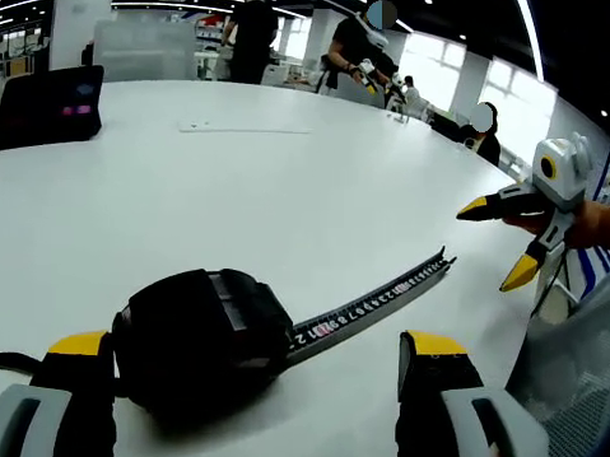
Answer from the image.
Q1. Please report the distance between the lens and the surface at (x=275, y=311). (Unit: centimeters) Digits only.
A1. 10.9

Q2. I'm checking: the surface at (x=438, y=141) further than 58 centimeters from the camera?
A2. Yep

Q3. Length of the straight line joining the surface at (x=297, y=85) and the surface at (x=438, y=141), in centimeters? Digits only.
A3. 287.3

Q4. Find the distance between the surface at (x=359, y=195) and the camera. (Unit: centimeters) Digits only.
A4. 40.5

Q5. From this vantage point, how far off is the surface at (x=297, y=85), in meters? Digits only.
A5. 3.462

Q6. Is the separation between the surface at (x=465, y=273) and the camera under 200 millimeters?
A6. Nope

